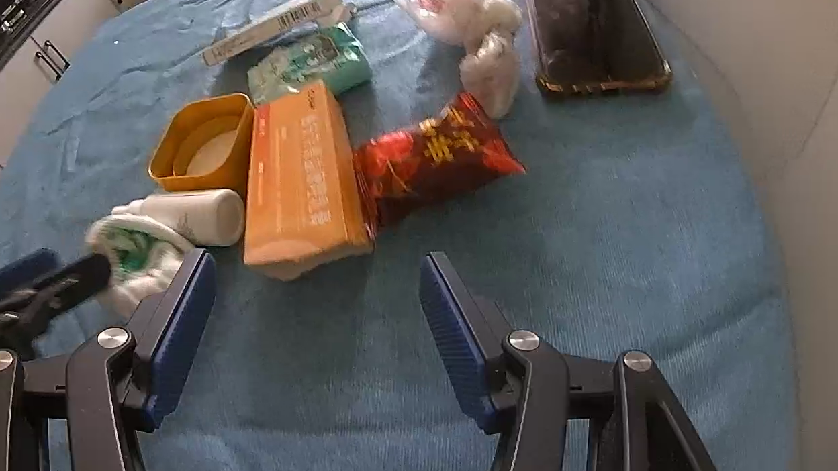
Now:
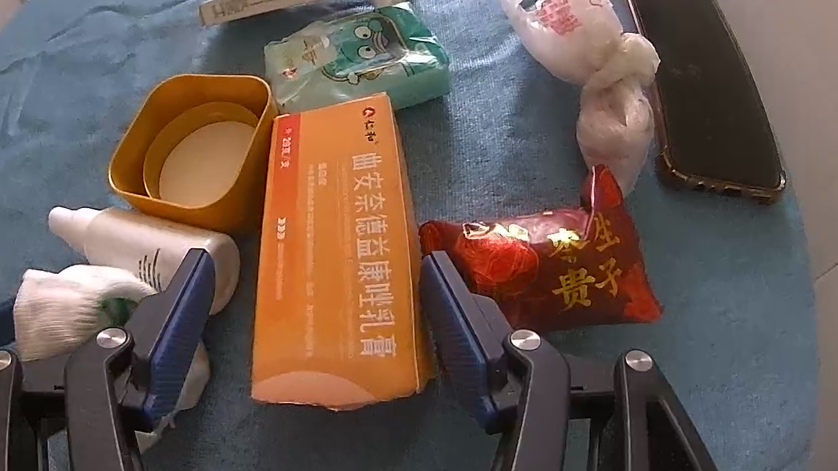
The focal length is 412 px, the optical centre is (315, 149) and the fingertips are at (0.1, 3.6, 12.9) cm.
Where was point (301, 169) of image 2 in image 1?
[271, 133]
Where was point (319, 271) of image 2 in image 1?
[283, 184]
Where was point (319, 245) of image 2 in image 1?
[283, 171]
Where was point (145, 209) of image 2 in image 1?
[175, 187]
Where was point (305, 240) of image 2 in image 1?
[275, 170]
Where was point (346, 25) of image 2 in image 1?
[297, 46]
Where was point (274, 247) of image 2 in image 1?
[256, 177]
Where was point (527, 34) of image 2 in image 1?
[419, 20]
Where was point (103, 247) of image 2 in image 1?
[150, 210]
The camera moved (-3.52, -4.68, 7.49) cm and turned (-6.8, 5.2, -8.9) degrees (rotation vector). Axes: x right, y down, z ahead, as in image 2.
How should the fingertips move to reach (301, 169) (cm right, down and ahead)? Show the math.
Match in image 1: (271, 133)
Lens distortion: small
Corrected for the turn = (271, 133) rotated by (6.8, -5.2, 8.9) degrees = (239, 73)
Disparity in y = 73 - 169 = -96 px
Pixels from centre = 73 - 149 = -76 px
Depth = (focal length * move down - pixels from centre * move ahead) / disparity = (412 * (-4.68) - (-76) * 7.49) / (-96) = (-1928.16 - (-569.24)) / (-96) = -1358.92 / (-96) = 14.2 cm
Right of the camera = (x - centre x) * depth / focal length = (301 - 315) * 14.2 / 412 = -0.5 cm
Down from the camera = (y - centre y) * depth / focal length = (169 - 149) * 14.2 / 412 = 0.7 cm
Offset = (right, down, depth) - fingertips = (-0.5, 0.7, 14.2) - (0.1, 3.6, 12.9) = (-0.6, -2.9, 1.3) cm
Would the fingertips close on that exact spot? no
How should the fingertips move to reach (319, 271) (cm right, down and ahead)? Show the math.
Match in image 1: (283, 184)
Lens distortion: small
Corrected for the turn = (283, 184) rotated by (6.8, -5.2, 8.9) degrees = (244, 127)
Disparity in y = 127 - 271 = -144 px
Pixels from centre = 127 - 149 = -22 px
Depth = (focal length * move down - pixels from centre * move ahead) / disparity = (412 * (-4.68) - (-22) * 7.49) / (-144) = (-1928.16 - (-164.78)) / (-144) = -1763.38 / (-144) = 12.2 cm
Right of the camera = (x - centre x) * depth / focal length = (319 - 315) * 12.2 / 412 = 0.1 cm
Down from the camera = (y - centre y) * depth / focal length = (271 - 149) * 12.2 / 412 = 3.6 cm
Offset = (right, down, depth) - fingertips = (0.1, 3.6, 12.2) - (0.1, 3.6, 12.9) = (0.0, 0.0, -0.7) cm
Would the fingertips close on that exact spot? yes
